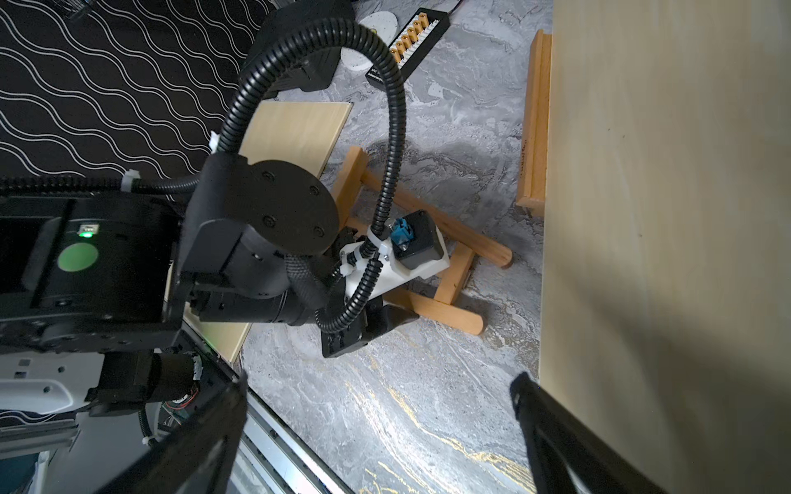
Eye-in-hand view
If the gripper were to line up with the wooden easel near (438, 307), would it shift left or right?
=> right
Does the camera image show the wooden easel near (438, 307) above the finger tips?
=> yes
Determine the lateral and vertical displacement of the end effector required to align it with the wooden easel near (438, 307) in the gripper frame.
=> 55 mm to the right, 97 mm down
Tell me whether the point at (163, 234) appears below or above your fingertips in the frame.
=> above
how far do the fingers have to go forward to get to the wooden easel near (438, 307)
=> 167 mm
